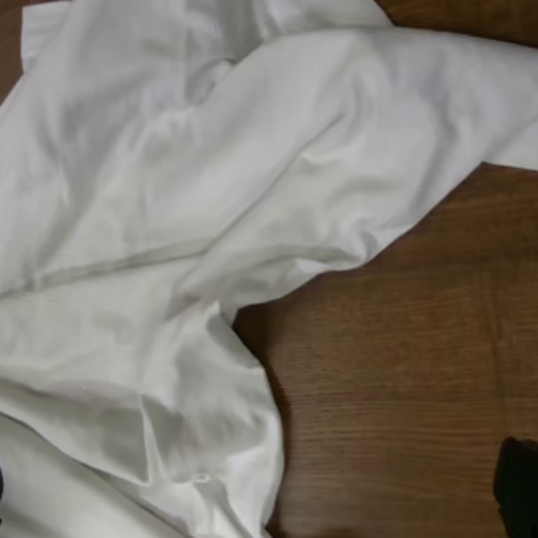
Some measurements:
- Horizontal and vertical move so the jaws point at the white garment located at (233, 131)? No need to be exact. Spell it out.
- left thirteen millimetres; up twenty-nine millimetres
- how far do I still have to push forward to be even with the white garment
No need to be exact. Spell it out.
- one hundred eighty-two millimetres
